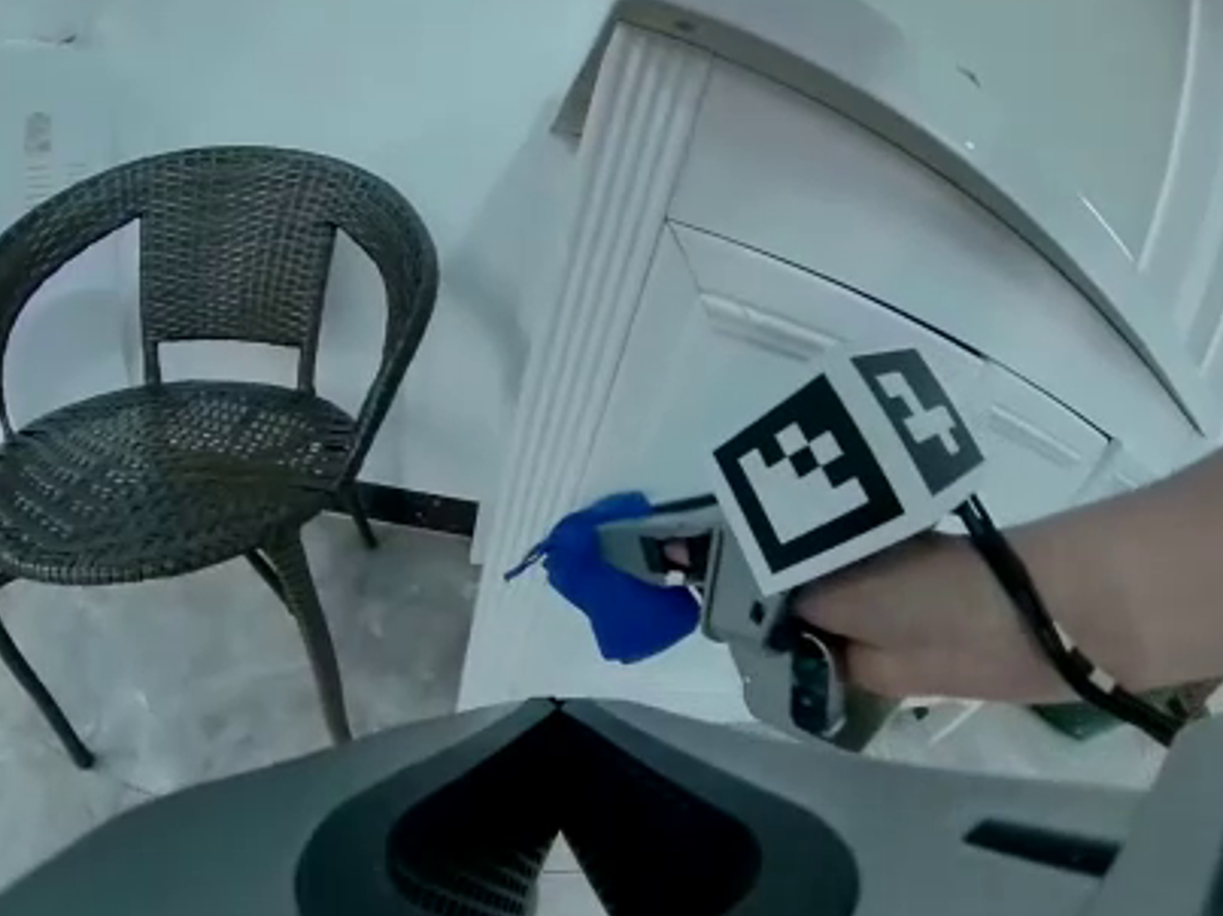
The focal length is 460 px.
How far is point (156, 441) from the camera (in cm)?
38.1
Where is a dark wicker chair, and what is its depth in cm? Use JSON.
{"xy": [189, 426], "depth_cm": 42.7}
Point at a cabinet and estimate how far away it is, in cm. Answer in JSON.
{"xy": [872, 323], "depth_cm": 26.3}
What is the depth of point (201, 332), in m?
0.51
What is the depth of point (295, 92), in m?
0.50
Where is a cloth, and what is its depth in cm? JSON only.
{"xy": [605, 577], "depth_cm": 29.2}
